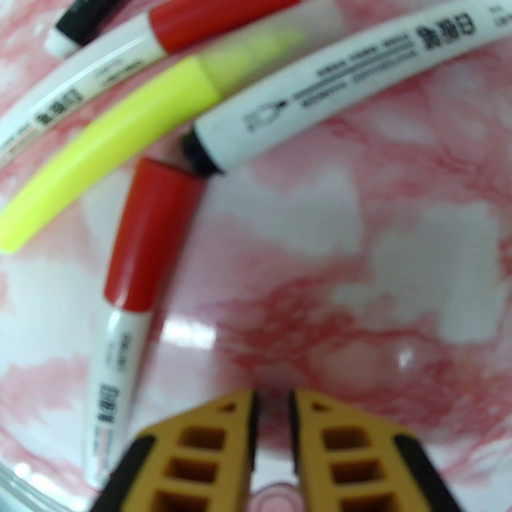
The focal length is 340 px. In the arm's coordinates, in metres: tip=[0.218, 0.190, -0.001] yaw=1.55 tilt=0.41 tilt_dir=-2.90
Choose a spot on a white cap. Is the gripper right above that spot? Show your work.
White cap: pixel (57, 45)
Going straight down, the gripper lands at: (285, 402)
Gap right in the image ≈ -0.069 m
Gap up in the image ≈ 0.113 m
Image right, in the arm's axes = (cos(yaw), sin(yaw)) = (cos(1.55), sin(1.55)) = (0.021, 1.000)
Image up, in the arm's axes = (-sin(yaw), cos(yaw)) = (-1.000, 0.021)
Move = gap right · image right + gap up · image up = -0.069 · (0.021, 1.000) + 0.113 · (-1.000, 0.021) = (-0.114, -0.067) m
Target = tip + move = (0.218, 0.190) + (-0.114, -0.067) = (0.104, 0.123) m
Distance to move = √((-0.114)² + (-0.067)²) = 0.132 m
Lined up (within 0.02 m)? 0.132 ≥ 0.02, so no
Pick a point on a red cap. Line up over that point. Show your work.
Red cap: pixel (163, 200)
Going straight down, the gripper lands at: (285, 402)
Gap right in the image ≈ -0.027 m
Gap up in the image ≈ 0.059 m
Image right, in the arm's axes = (cos(yaw), sin(yaw)) = (cos(1.55), sin(1.55)) = (0.021, 1.000)
Image up, in the arm's axes = (-sin(yaw), cos(yaw)) = (-1.000, 0.021)
Move = gap right · image right + gap up · image up = -0.027 · (0.021, 1.000) + 0.059 · (-1.000, 0.021) = (-0.060, -0.026) m
Target = tip + move = (0.218, 0.190) + (-0.060, -0.026) = (0.158, 0.164) m
Distance to move = √((-0.060)² + (-0.026)²) = 0.065 m
Lined up to begin with (within 0.02 m)? 0.065 ≥ 0.02, so no
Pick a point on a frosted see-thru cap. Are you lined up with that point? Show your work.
Frosted see-thru cap: pixel (268, 45)
Going straight down, the gripper lands at: (285, 402)
Gap right in the image ≈ -0.002 m
Gap up in the image ≈ 0.097 m
Image right, in the arm's axes = (cos(yaw), sin(yaw)) = (cos(1.55), sin(1.55)) = (0.021, 1.000)
Image up, in the arm's axes = (-sin(yaw), cos(yaw)) = (-1.000, 0.021)
Move = gap right · image right + gap up · image up = -0.002 · (0.021, 1.000) + 0.097 · (-1.000, 0.021) = (-0.097, 0.000) m
Target = tip + move = (0.218, 0.190) + (-0.097, 0.000) = (0.121, 0.190) m
Distance to move = √((-0.097)² + 0.000²) = 0.097 m
Lined up (within 0.02 m)? 0.097 ≥ 0.02, so no
